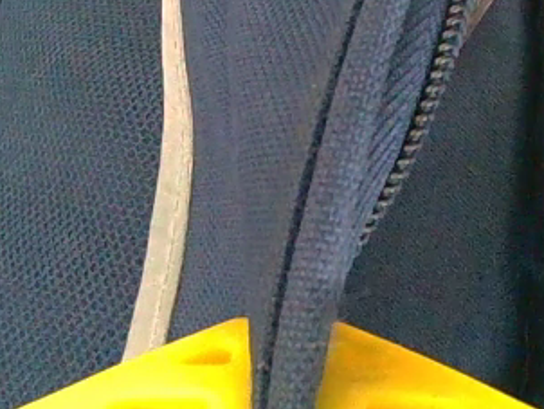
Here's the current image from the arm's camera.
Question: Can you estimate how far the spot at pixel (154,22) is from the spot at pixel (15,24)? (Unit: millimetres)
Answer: Roughly 46mm

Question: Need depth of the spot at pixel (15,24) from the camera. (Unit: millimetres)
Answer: Roughly 194mm

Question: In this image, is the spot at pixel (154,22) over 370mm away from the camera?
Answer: No

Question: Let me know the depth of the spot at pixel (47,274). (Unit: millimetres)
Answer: Roughly 165mm

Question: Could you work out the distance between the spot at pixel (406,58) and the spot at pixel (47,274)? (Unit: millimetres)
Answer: Roughly 118mm

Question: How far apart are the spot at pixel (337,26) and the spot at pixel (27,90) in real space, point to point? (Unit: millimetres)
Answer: Roughly 131mm

